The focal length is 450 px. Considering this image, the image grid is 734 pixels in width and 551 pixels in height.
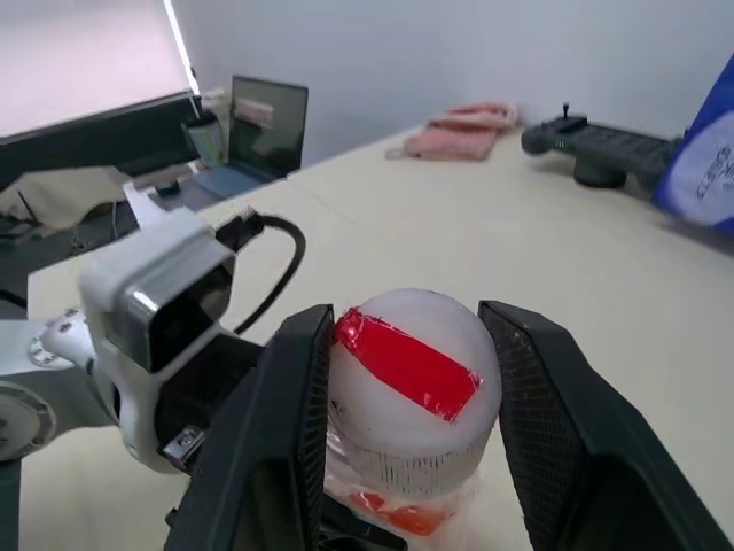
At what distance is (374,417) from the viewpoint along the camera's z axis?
0.270ft

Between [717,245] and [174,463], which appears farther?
[717,245]

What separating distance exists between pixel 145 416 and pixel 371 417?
134mm

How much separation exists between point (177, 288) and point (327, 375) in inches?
3.20

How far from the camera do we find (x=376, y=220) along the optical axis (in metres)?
0.582

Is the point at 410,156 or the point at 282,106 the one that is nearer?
the point at 410,156

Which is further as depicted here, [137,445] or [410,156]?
[410,156]

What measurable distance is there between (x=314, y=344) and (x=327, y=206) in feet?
1.878

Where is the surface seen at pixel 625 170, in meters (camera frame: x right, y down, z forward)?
(0.307, -0.122, 0.520)

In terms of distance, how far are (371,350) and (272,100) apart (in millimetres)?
1114

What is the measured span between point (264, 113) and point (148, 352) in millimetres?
1071

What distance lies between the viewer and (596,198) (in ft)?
1.831

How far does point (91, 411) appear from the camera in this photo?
0.740 feet

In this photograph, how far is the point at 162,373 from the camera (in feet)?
0.581

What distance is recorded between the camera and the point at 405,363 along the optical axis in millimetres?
83

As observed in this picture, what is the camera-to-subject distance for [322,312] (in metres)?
0.091

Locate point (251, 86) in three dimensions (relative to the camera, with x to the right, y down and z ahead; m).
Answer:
(-0.278, -0.480, 1.145)

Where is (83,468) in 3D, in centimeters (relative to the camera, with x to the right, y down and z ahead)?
(-21.3, 14.9, 34.3)

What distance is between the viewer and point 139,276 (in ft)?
0.461

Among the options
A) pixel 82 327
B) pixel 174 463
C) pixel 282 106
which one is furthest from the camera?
pixel 282 106

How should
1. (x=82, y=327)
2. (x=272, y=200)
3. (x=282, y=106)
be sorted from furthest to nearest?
(x=282, y=106) > (x=272, y=200) > (x=82, y=327)

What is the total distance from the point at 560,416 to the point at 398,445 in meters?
0.030

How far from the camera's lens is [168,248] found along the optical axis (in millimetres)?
148
